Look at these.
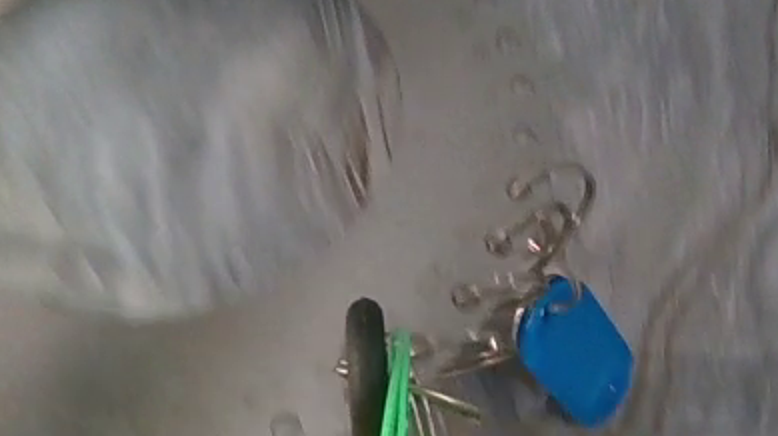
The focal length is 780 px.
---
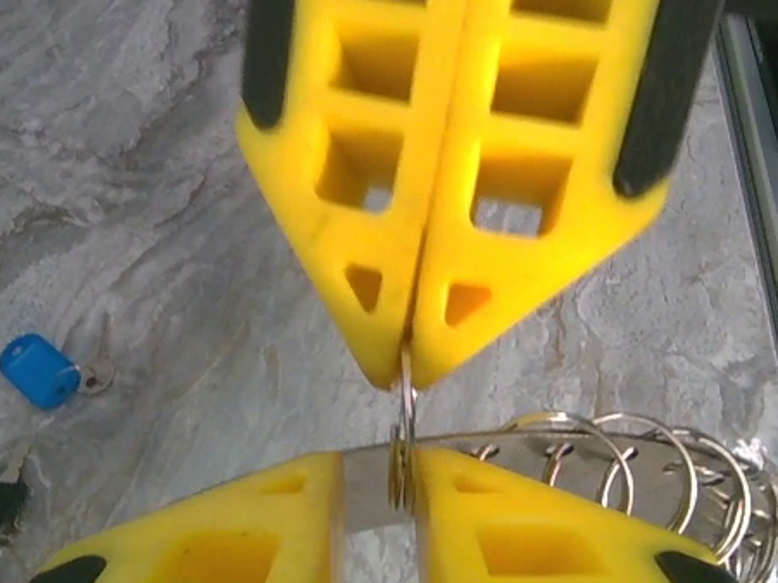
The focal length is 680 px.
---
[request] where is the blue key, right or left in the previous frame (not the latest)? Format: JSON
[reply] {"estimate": "right"}
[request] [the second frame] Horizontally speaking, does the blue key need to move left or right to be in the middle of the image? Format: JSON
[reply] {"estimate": "right"}
